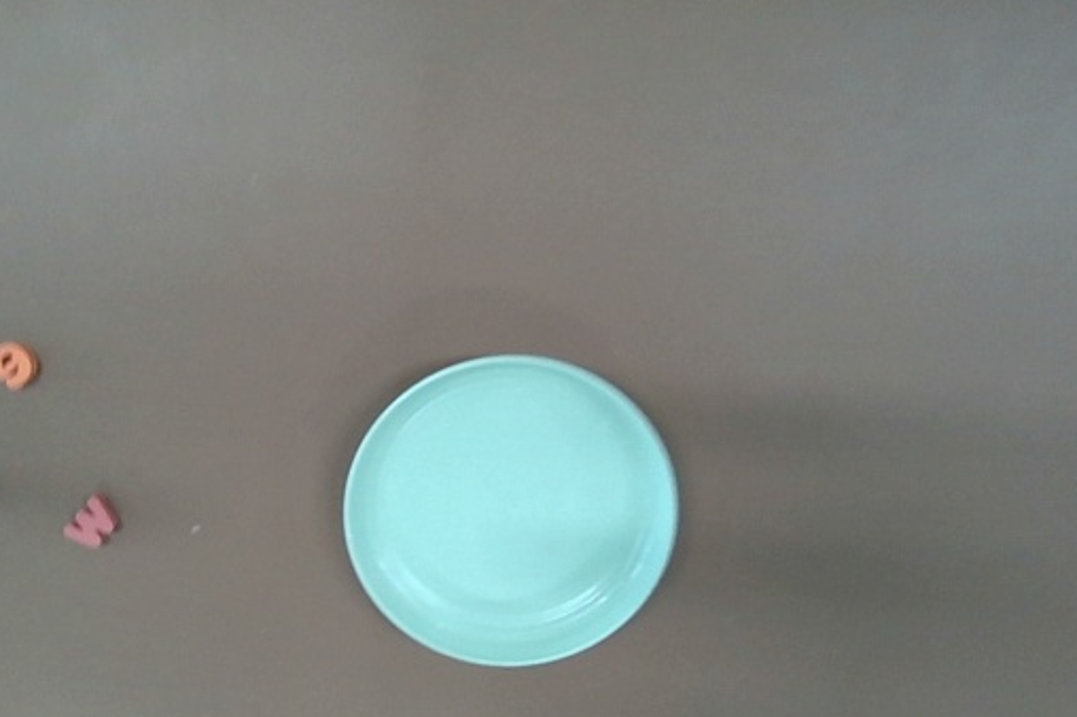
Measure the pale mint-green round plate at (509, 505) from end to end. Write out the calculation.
Physical span ≈ 19.9 cm
Endpoints: (344, 511), (677, 511)
Apparent span = 677 - 344 = 333 px
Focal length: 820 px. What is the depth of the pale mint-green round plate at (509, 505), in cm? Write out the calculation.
Distance = focal length × physical span / apparent span = 820 × 19.9 / 333 = 49.0 cm
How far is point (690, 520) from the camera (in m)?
0.509
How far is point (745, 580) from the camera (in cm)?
51.7
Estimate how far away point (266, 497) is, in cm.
52.7
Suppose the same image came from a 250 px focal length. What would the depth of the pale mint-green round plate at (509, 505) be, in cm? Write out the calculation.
Distance = focal length × physical span / apparent span = 250 × 19.9 / 333 = 14.9 cm
